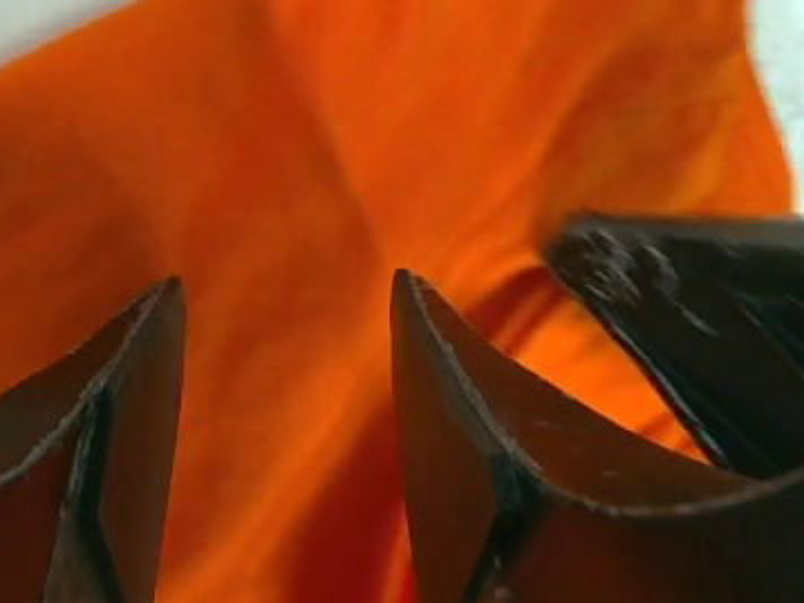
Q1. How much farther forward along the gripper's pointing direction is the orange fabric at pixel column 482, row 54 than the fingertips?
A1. 0.051 m

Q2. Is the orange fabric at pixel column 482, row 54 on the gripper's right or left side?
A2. right

